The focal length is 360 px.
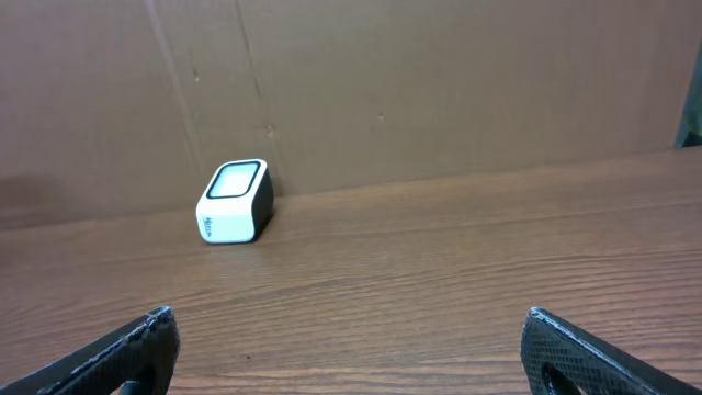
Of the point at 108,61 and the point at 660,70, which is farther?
the point at 108,61

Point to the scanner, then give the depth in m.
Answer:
[234, 202], 0.506 m

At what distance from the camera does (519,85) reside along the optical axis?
1.825 feet

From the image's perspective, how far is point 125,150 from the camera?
25.59 inches

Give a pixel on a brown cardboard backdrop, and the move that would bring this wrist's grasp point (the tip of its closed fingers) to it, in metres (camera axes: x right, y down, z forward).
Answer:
[440,89], offset (0.148, -0.205, 0.473)

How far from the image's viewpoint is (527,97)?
0.563 m

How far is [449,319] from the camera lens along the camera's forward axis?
0.330 meters

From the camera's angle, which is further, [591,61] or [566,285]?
[591,61]

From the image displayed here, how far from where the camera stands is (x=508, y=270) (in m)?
0.377

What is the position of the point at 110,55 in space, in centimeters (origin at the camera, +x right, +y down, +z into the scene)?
(-39.2, -23.2, 58.1)

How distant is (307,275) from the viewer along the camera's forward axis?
427 millimetres

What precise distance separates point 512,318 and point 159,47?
2.051ft

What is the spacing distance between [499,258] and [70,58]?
0.724m

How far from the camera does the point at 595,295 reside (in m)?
0.326

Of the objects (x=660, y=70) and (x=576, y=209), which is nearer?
(x=576, y=209)

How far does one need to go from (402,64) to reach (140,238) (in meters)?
0.515

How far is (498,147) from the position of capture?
1.967ft

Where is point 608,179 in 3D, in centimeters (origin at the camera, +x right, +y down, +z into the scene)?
(38.5, -2.5, 52.1)

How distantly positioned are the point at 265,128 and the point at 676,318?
0.567m
